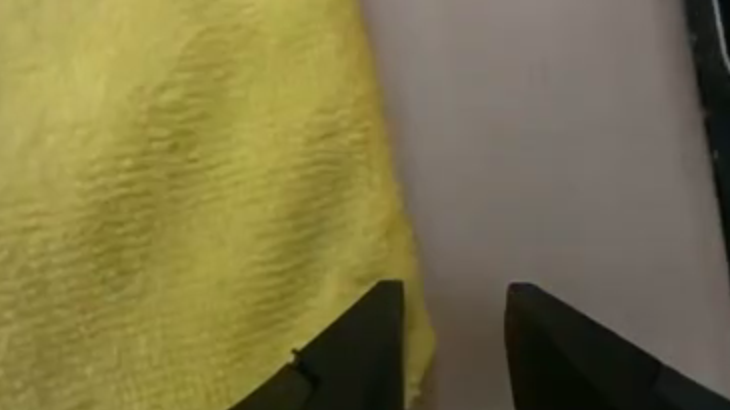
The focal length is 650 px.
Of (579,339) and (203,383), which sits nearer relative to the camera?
(579,339)

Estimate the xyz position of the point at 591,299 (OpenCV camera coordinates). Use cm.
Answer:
(4.2, 1.7, 11.7)

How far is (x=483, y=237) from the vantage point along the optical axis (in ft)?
0.374

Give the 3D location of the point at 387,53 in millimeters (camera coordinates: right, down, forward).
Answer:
(4, -27, 113)

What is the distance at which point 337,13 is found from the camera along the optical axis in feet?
0.361

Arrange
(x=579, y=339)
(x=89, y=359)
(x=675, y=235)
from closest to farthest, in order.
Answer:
(x=579, y=339) → (x=89, y=359) → (x=675, y=235)

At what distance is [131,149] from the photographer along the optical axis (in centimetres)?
10.4

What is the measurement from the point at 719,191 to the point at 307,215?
0.081 meters

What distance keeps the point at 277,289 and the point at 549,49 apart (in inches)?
2.61

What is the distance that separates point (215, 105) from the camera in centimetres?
10.6

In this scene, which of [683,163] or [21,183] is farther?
[683,163]

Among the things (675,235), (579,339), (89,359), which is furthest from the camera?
(675,235)

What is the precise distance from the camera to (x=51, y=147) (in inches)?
4.02

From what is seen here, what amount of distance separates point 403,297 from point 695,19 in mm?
82

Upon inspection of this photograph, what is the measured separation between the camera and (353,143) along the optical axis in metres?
0.108

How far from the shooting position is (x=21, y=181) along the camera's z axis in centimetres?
10.1

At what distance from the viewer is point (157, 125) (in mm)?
105

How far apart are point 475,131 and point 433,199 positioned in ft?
0.048

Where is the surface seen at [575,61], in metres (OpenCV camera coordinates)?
(0.040, -0.027, 0.120)

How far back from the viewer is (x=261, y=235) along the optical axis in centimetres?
10.6

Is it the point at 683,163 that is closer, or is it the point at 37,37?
the point at 37,37

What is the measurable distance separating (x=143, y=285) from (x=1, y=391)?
2.5 cm

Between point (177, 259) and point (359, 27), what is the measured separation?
49mm
